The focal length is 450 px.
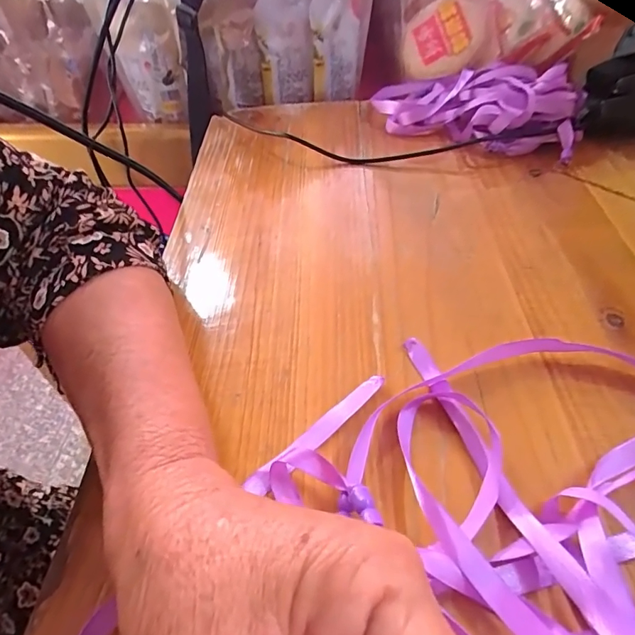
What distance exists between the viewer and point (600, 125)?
360 mm

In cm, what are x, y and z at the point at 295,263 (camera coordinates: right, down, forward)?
(-1.4, -3.5, 29.2)

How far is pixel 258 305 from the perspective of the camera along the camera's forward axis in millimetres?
272

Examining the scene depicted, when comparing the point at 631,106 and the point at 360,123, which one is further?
the point at 360,123

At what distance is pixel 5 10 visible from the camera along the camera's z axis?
438mm

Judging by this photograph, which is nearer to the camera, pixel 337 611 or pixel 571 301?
pixel 337 611

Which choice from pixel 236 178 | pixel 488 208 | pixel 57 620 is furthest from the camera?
pixel 236 178

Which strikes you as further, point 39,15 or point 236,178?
point 39,15

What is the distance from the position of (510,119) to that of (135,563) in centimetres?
38.3

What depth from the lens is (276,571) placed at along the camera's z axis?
0.102 metres

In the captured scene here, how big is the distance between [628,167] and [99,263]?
39.5cm

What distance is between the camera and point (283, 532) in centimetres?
11.0

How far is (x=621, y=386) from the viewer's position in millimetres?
218

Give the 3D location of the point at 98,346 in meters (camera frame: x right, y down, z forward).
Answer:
(-0.090, 0.012, 0.186)

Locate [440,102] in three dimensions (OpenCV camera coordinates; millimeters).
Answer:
(111, -193, 407)

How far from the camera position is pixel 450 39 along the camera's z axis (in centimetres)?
45.7

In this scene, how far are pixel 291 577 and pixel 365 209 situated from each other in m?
0.267

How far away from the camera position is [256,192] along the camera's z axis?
0.362 m

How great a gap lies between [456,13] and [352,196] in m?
0.259

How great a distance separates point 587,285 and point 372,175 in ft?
0.561

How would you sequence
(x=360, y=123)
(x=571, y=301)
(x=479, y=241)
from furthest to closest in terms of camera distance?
(x=360, y=123) > (x=479, y=241) > (x=571, y=301)

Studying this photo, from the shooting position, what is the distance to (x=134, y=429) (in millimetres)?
151

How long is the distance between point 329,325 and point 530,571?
0.143 metres
